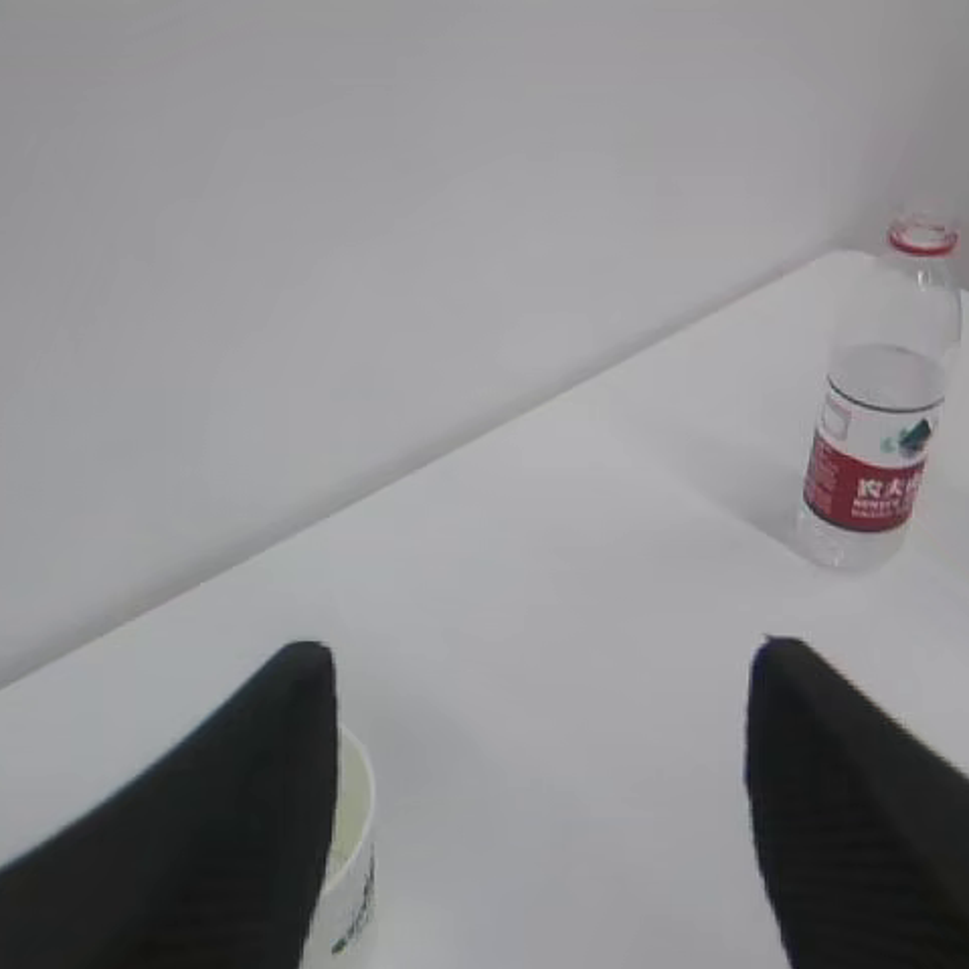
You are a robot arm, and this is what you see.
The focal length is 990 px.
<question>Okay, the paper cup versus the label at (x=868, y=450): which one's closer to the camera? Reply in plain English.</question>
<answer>The paper cup, by the look of it.</answer>
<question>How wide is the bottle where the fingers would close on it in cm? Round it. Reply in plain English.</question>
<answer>About 6 centimetres.</answer>
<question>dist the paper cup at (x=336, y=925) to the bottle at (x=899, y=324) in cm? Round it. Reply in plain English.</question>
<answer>39 centimetres</answer>
